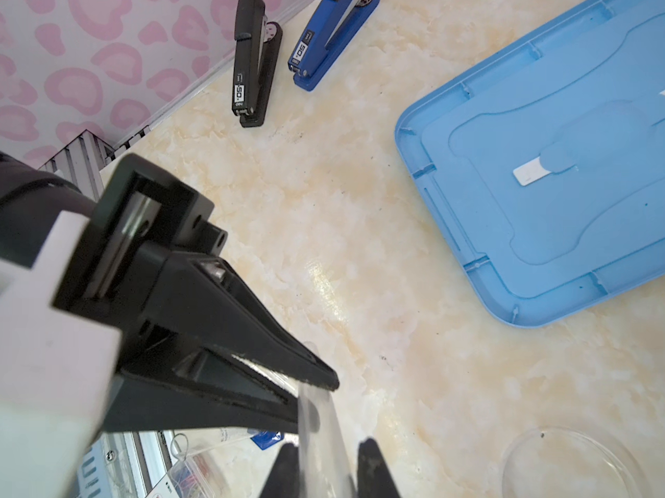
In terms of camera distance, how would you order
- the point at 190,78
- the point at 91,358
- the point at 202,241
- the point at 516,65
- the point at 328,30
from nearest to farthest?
the point at 91,358 → the point at 202,241 → the point at 516,65 → the point at 328,30 → the point at 190,78

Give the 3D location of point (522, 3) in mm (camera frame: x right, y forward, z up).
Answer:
(212, 404, 256)

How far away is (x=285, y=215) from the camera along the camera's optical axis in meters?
0.41

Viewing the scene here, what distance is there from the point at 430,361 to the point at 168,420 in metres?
0.25

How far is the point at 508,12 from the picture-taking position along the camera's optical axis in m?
0.41

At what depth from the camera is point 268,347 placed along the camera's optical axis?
0.422 ft

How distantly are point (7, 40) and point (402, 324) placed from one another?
573 mm

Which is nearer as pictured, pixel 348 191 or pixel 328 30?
pixel 348 191

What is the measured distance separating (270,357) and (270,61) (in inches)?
17.69

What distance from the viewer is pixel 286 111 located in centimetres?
45.6

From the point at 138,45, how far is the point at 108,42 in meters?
0.04

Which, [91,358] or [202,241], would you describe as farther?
[202,241]

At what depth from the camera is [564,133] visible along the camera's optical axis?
1.121 ft

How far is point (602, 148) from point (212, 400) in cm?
38.0

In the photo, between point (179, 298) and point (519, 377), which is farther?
point (519, 377)

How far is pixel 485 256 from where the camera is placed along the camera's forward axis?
13.03 inches

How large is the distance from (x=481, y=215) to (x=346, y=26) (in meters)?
0.29

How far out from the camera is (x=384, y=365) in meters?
0.33

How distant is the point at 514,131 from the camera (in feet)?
1.17

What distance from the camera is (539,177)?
335 mm

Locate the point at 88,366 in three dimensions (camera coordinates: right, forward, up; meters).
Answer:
(-0.040, 0.056, -0.018)

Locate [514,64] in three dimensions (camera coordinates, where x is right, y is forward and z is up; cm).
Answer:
(19.0, 37.7, 18.0)

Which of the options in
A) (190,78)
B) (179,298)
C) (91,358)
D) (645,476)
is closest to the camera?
(91,358)
